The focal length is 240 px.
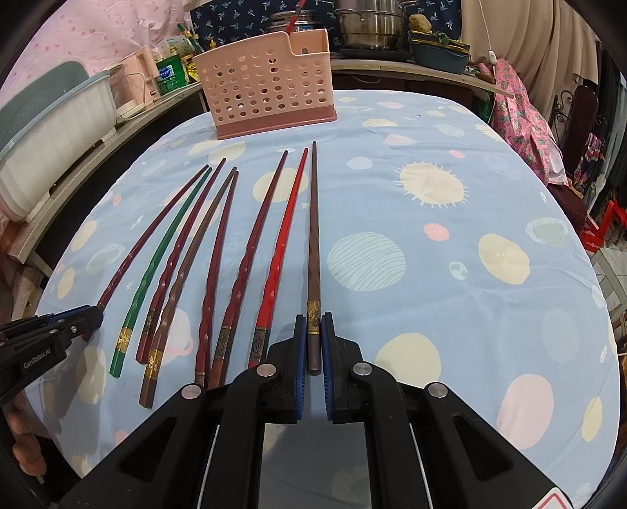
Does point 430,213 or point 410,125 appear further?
point 410,125

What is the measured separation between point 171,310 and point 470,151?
34.2 cm

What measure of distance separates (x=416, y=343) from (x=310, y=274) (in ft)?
0.24

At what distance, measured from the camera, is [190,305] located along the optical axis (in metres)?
0.15

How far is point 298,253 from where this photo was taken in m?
0.16

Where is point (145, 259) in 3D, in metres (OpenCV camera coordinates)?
(-0.152, -0.003, 0.181)

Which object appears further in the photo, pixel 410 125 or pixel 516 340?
pixel 410 125

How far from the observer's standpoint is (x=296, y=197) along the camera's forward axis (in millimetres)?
197

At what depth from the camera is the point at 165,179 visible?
0.883 feet

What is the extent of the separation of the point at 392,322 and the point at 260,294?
0.08 metres

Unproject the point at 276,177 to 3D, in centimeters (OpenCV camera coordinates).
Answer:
(-3.7, -8.0, 21.8)

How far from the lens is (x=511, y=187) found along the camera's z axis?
182 millimetres

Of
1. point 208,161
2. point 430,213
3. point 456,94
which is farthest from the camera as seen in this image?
point 456,94

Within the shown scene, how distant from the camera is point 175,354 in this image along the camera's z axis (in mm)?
125

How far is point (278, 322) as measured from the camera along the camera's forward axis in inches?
5.24

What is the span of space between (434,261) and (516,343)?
0.08m

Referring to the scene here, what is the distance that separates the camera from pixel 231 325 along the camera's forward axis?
5.20 inches

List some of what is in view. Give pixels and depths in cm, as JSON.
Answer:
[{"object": "brown chopstick", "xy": [314, 235], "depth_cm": 16.6}]
